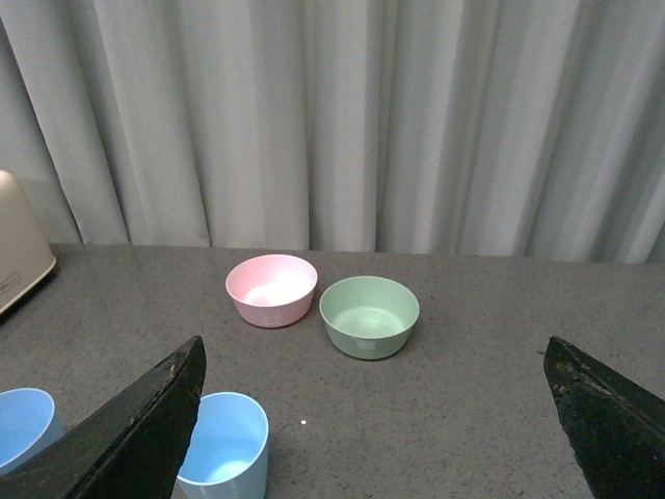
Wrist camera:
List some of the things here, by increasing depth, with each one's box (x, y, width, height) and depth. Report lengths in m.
light blue cup: [0, 388, 64, 88], 0.341 m
light blue cup: [178, 392, 91, 107], 0.362 m
green bowl: [319, 275, 101, 85], 0.537 m
beige plastic appliance: [0, 170, 55, 144], 0.579 m
gray curtain: [0, 0, 665, 262], 0.587 m
pink bowl: [225, 255, 93, 72], 0.594 m

